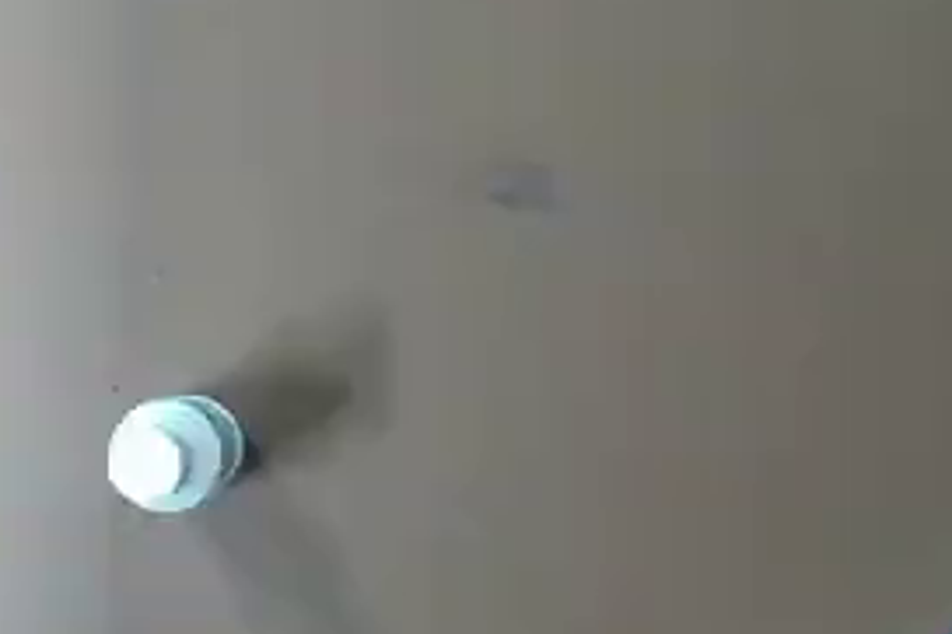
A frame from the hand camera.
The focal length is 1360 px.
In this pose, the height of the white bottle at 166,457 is 9.0 cm.
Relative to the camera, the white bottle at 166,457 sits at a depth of 52.6 cm.
